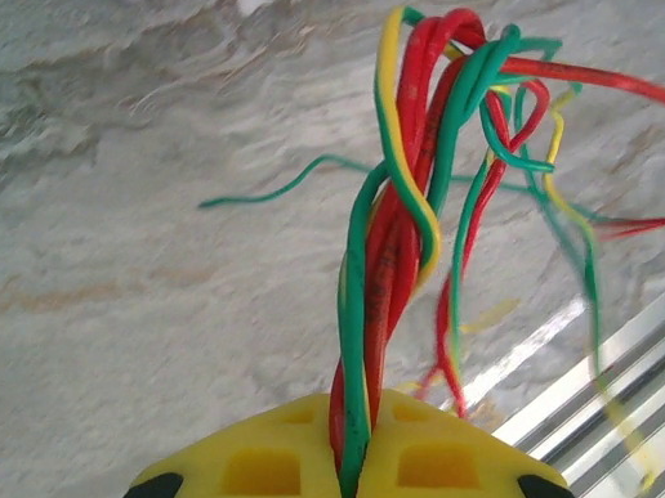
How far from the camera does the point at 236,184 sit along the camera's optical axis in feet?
0.942

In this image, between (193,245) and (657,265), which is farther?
(657,265)

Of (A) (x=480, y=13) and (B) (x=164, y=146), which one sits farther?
(A) (x=480, y=13)

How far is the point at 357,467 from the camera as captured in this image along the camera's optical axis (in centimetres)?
6.6

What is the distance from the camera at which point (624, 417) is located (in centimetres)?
29.8

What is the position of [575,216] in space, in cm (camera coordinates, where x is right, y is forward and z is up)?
(15.0, 30.8, 2.0)

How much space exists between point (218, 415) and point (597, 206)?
257 mm

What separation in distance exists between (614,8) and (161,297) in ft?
1.123

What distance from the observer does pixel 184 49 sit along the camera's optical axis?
29.2 centimetres

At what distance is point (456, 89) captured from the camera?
0.075 meters

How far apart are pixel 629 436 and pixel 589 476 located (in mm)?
34

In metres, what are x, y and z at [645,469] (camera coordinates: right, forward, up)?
(0.184, 0.296, -0.130)

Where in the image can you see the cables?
[400,219]

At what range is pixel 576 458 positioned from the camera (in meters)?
0.292

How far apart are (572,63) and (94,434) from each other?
0.358m

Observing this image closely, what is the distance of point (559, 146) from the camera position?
0.312m

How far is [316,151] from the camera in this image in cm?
29.4

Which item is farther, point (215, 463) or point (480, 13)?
point (480, 13)
